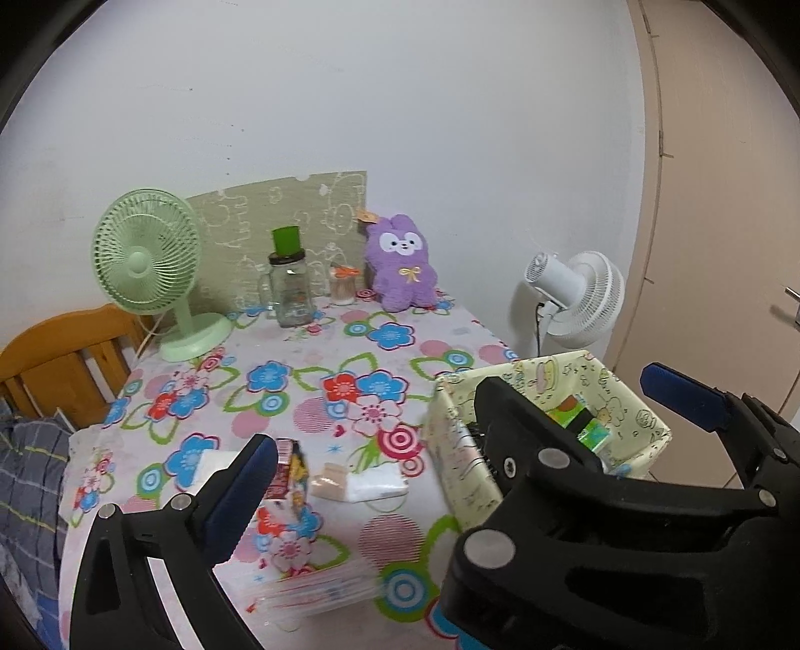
If I flick the white fan seen at <584, 290> sideways toward whichever left-or-right border of the image is farthest, does it go right or left?
=> left
To bring the green desk fan seen at <156, 256> toward the green lid, should the gripper drag it rightward in the image?
=> yes
Printed on a clear overhead transparency and flipped over, which side of the white fan seen at <584, 290> would the green desk fan seen at <156, 256> show up on, right or left?
=> right
If this photo were converted to a disparity image with closer points shown lighter, which would be darker, the green desk fan seen at <156, 256> or the green lid?
=> the green lid
Starting at the camera, which would the arm touch after the shorter straight move, the purple plush toy or the green desk fan seen at <156, 256>?
=> the green desk fan
